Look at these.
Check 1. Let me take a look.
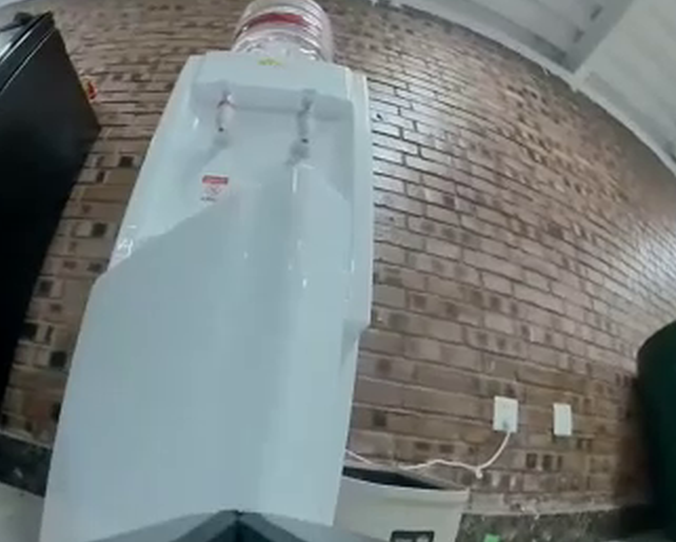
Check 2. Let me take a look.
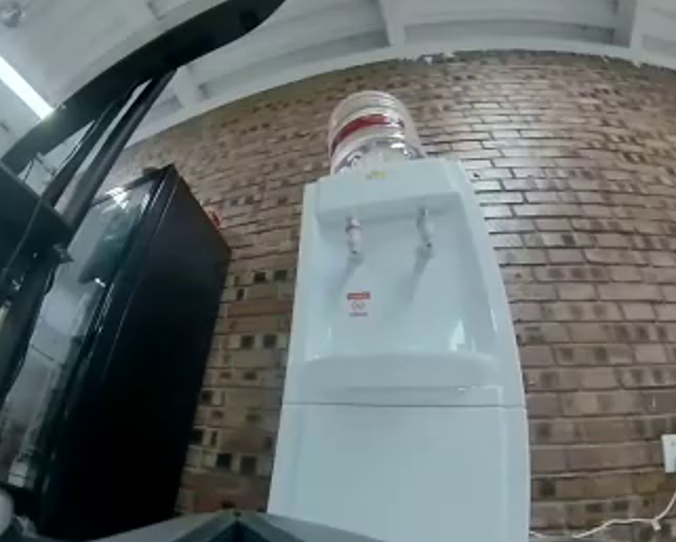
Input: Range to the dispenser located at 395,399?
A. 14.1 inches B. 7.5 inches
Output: A. 14.1 inches
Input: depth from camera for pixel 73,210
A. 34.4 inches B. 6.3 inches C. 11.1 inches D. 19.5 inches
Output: D. 19.5 inches
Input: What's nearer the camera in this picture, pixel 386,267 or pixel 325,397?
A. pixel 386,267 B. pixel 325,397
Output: B. pixel 325,397
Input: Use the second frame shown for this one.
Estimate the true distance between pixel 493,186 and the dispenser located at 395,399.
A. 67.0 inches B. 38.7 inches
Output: B. 38.7 inches
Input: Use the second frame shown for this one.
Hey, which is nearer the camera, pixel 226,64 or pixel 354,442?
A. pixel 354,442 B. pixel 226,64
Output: A. pixel 354,442
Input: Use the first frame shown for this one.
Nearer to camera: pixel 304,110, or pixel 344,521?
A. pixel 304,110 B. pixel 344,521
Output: B. pixel 344,521
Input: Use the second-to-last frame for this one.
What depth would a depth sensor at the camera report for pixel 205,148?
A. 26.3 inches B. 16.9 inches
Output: B. 16.9 inches
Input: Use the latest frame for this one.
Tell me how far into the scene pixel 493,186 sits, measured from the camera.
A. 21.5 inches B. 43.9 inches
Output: B. 43.9 inches
